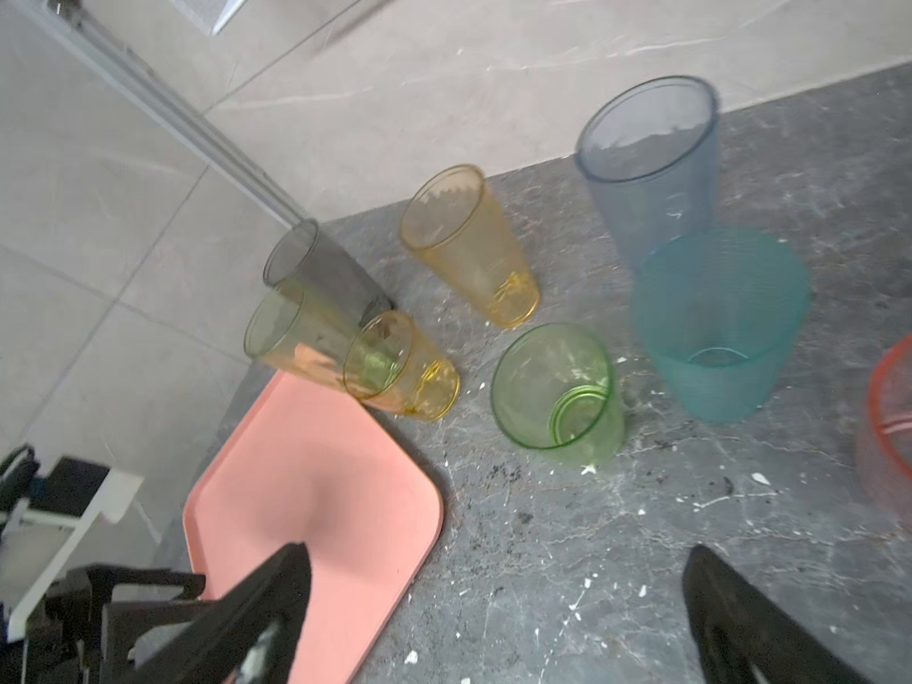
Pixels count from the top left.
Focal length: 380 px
> Is the pink tray at pixel column 312, row 478 outside the sphere of radius 30 centimeters centered on the gripper fingertips? True or false?
true
> Does the pink tray at pixel column 312, row 478 appear to the left or to the right of the short green tumbler at pixel column 556, row 400 in the frame?
left
